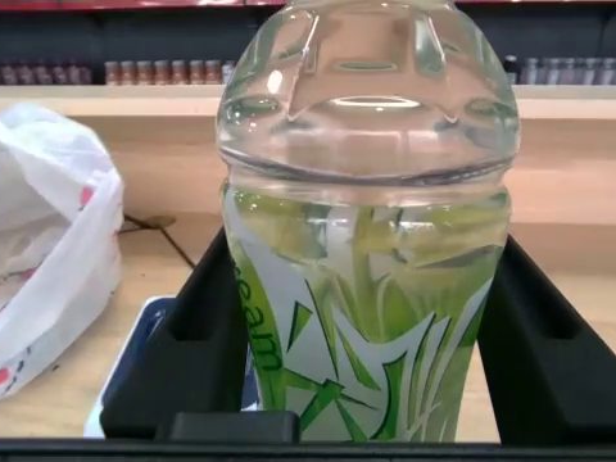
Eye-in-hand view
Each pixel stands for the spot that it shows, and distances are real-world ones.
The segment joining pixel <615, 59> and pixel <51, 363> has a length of 2.068 m.
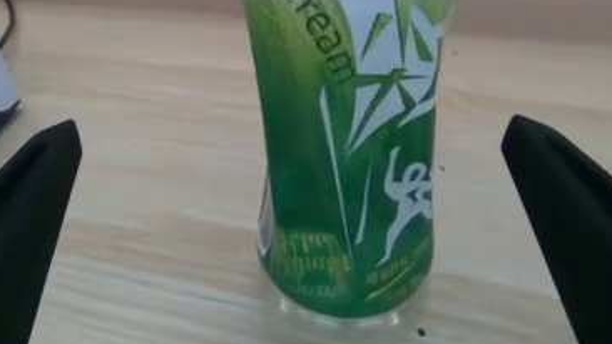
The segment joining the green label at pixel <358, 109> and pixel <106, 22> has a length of 0.380 m.
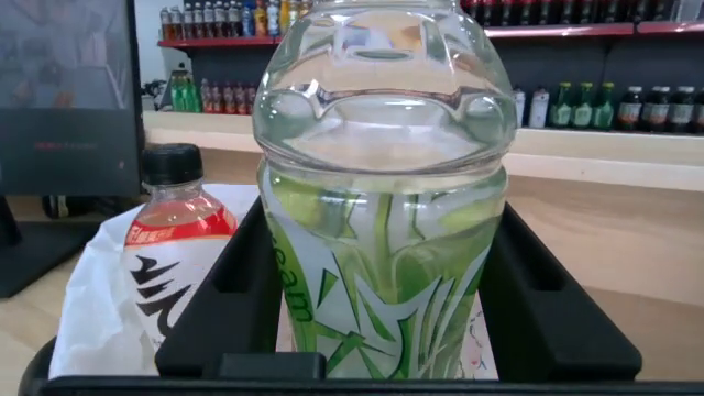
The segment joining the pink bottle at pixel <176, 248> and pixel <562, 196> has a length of 0.395 m.
